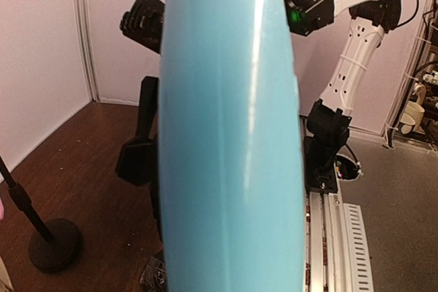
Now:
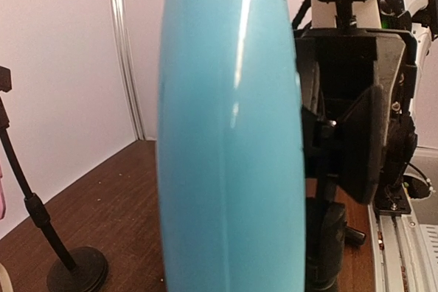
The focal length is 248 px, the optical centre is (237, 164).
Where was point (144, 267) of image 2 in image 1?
[113, 233]
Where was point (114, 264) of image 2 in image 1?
[86, 232]
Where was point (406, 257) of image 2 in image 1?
[328, 230]
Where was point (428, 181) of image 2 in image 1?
[358, 163]
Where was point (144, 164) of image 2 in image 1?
[101, 129]
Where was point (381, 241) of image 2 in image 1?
[308, 214]
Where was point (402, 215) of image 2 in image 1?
[330, 193]
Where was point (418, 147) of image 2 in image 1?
[356, 128]
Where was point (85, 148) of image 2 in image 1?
[43, 114]
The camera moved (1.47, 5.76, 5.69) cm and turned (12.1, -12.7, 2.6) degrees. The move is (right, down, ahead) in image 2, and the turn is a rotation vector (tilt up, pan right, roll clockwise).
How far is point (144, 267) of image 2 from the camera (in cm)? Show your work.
In image 1: (113, 233)
Lens distortion: too large to triangulate
Depth ≈ 32.5 cm
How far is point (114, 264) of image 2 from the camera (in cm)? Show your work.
In image 1: (86, 232)
Lens distortion: too large to triangulate
Depth ≈ 33.0 cm
